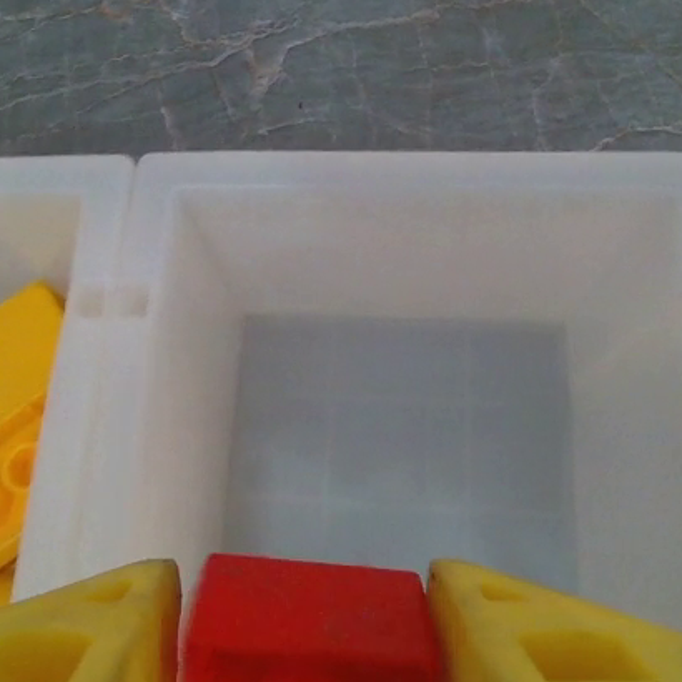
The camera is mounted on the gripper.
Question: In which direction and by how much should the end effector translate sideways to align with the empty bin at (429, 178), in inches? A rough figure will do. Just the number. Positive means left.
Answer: -1

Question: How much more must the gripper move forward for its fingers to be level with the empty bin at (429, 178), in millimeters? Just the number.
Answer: 64

